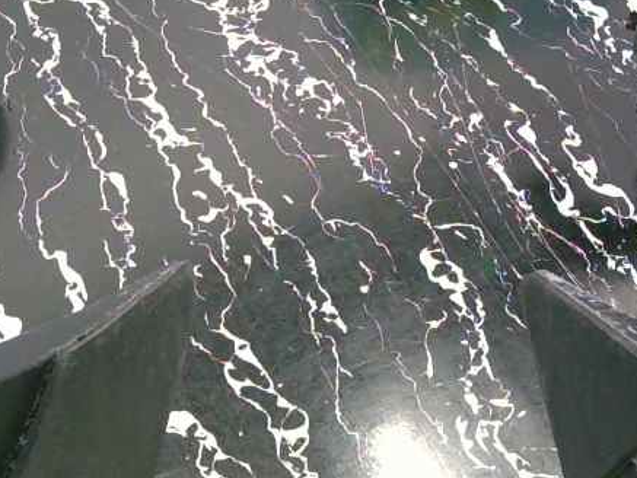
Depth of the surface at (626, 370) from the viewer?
The z-distance from the camera to the surface at (626, 370) is 8.7 centimeters.
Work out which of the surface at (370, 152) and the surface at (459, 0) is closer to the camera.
Depth-wise, of the surface at (370, 152) and the surface at (459, 0), the nearer is the surface at (370, 152).
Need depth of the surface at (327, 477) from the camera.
The camera depth at the surface at (327, 477) is 37.5 centimeters.
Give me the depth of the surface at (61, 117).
In camera coordinates, the surface at (61, 117) has a depth of 48.2 centimeters.
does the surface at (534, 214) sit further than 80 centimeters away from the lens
No
